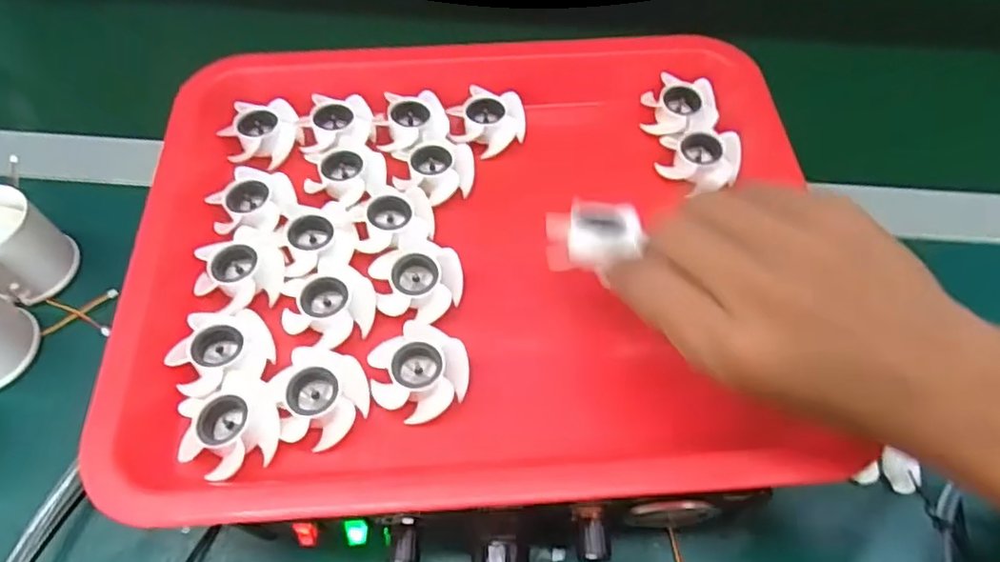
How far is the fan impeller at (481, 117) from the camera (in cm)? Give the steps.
Opposite edges: (447, 112), (525, 112)
Physical span ~ 4.5 cm
Apparent span = 525 - 447 = 78 px
Focal length ~ 640 px
Depth = focal length * physical span / apparent span = 640 * 4.5 / 78 = 36.9 cm
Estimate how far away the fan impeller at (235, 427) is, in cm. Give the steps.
Opposite edges: (228, 374), (228, 479)
Physical span ~ 4.6 cm
Apparent span = 479 - 374 = 105 px
Depth = focal length * physical span / apparent span = 640 * 4.6 / 105 = 28.0 cm
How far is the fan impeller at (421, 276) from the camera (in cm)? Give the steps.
Opposite edges: (367, 273), (462, 273)
Physical span ~ 4.7 cm
Apparent span = 462 - 367 = 95 px
Depth = focal length * physical span / apparent span = 640 * 4.7 / 95 = 31.7 cm
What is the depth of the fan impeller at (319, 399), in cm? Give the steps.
Opposite edges: (316, 346), (316, 453)
Physical span ~ 4.8 cm
Apparent span = 453 - 346 = 107 px
Depth = focal length * physical span / apparent span = 640 * 4.8 / 107 = 28.7 cm
